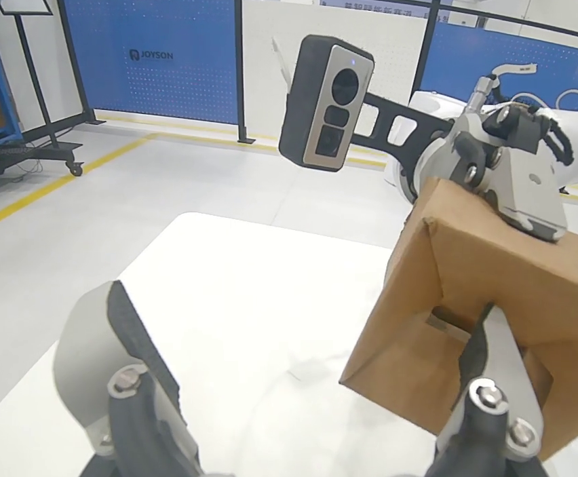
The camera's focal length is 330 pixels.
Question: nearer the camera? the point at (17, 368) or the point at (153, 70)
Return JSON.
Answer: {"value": "point at (17, 368)"}

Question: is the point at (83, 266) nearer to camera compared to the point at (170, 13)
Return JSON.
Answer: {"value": true}

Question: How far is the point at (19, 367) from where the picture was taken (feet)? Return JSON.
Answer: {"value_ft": 3.4}

